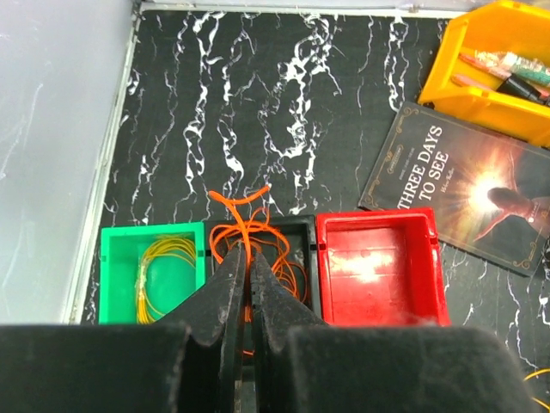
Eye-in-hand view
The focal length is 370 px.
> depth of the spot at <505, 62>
47.4 centimetres
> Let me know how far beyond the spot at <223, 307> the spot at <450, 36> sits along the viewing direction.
38.6 centimetres
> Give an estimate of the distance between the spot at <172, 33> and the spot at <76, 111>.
18.2 centimetres
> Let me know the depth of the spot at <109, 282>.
40.0 centimetres
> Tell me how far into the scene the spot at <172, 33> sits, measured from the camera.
54.4 centimetres
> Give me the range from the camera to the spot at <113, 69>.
54.7 centimetres
